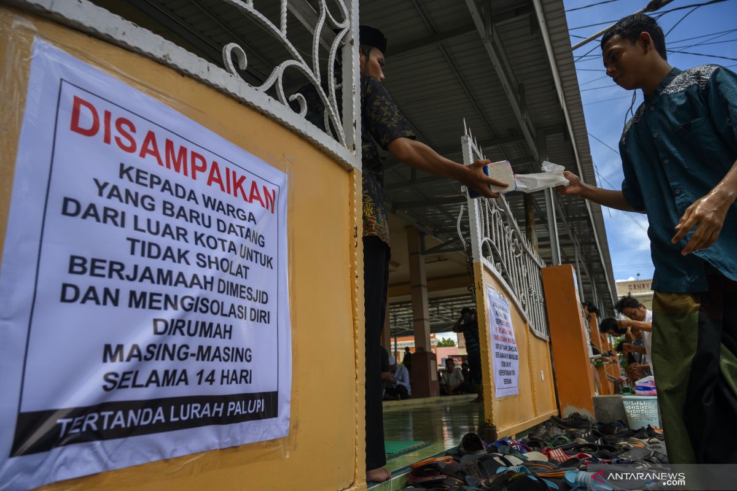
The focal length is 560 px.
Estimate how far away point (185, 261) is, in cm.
125.7
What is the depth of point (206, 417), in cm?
125.7
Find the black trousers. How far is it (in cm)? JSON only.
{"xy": [372, 342], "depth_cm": 196.7}
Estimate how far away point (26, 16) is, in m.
1.11
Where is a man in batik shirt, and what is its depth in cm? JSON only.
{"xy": [373, 213], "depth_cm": 200.9}
